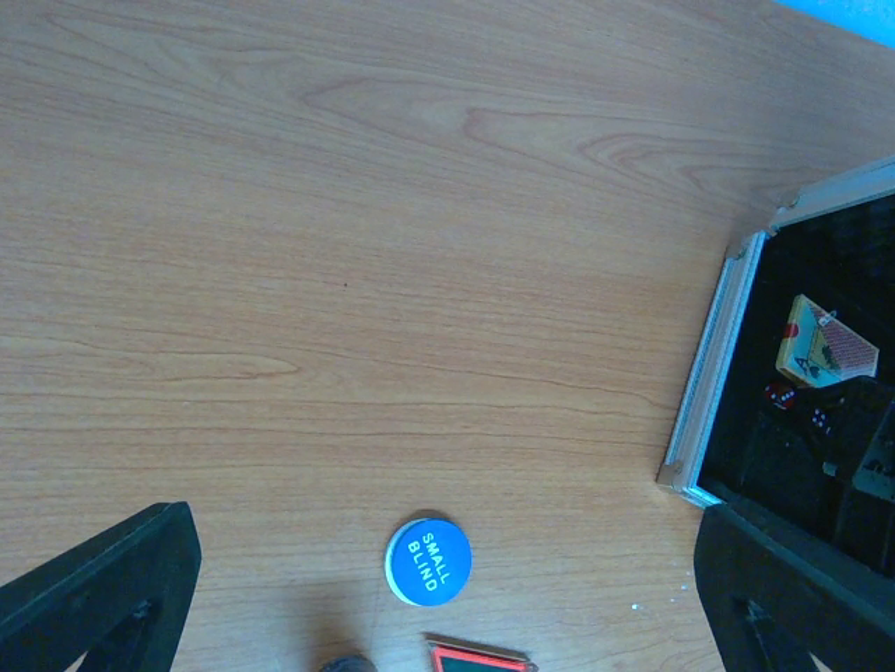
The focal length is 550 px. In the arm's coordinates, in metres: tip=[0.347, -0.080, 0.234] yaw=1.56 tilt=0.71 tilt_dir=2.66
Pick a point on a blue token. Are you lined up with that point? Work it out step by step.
Blue token: at (430, 552)
Going straight down, the gripper lands at: (301, 471)
Offset right in the picture ≈ 0.071 m
Offset up in the picture ≈ -0.045 m
Picture right, in the arm's axes = (cos(yaw), sin(yaw)) = (cos(1.56), sin(1.56)) = (0.011, 1.000)
Picture up, in the arm's axes = (-sin(yaw), cos(yaw)) = (-1.000, 0.011)
Move = offset right · picture right + offset up · picture up = 0.071 · (0.011, 1.000) + (-0.045) · (-1.000, 0.011) = (0.046, 0.071) m
Target = tip + move = (0.347, -0.080) + (0.046, 0.071) = (0.393, -0.009) m
Distance to move = √(0.046² + 0.071²) = 0.085 m
Lined up (within 0.02 m)? 0.085 ≥ 0.02, so no
